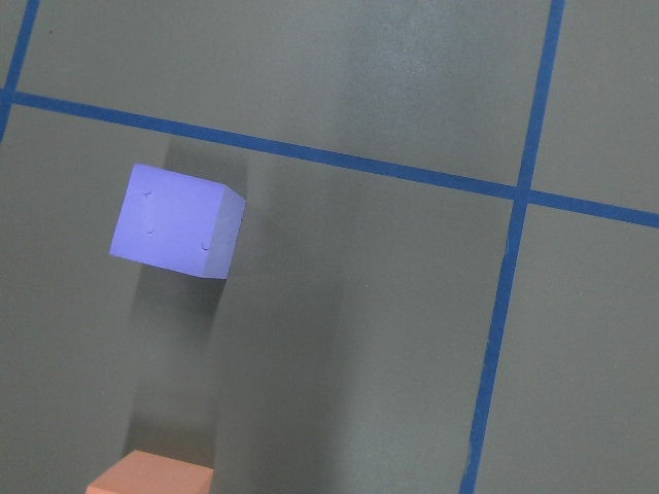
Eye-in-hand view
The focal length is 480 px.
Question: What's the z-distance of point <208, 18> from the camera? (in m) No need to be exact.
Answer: Approximately 0.37 meters.

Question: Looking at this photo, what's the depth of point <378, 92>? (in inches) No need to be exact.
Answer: Approximately 14 inches.

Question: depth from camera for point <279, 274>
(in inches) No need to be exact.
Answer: Approximately 14 inches.

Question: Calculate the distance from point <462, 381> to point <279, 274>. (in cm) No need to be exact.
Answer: Approximately 15 centimeters.

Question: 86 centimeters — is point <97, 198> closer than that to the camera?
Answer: Yes.

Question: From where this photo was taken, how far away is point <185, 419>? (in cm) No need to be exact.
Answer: Approximately 35 centimeters.

